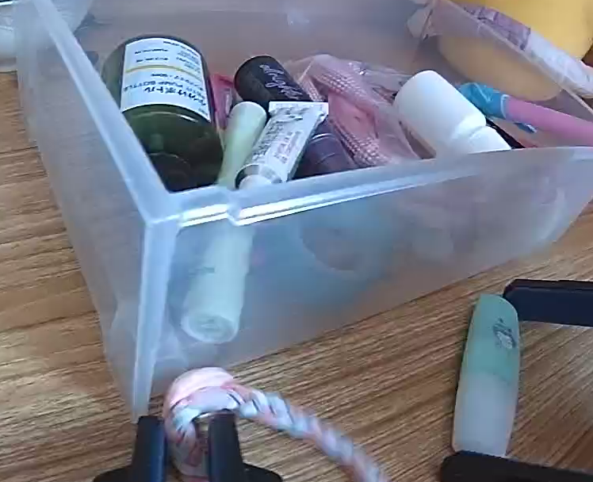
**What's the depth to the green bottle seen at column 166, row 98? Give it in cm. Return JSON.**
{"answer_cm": 14}

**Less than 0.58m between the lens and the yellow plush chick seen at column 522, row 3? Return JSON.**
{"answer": true}

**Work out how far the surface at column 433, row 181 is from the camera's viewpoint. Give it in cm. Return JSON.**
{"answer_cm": 11}

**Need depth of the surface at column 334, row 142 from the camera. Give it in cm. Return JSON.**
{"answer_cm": 20}

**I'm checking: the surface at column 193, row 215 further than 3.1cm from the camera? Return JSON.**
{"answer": true}

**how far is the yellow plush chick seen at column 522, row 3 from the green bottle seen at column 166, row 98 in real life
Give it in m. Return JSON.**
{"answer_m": 0.31}

